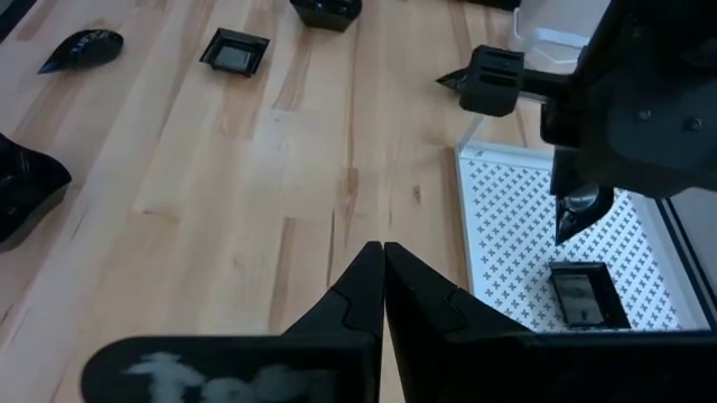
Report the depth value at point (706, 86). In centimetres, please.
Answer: About 16 cm.
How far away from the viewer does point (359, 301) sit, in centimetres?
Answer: Point (359, 301) sits about 7 cm away.
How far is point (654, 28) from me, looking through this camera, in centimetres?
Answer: 17 cm.
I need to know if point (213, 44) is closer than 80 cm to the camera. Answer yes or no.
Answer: Yes
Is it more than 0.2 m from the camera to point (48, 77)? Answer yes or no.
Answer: Yes
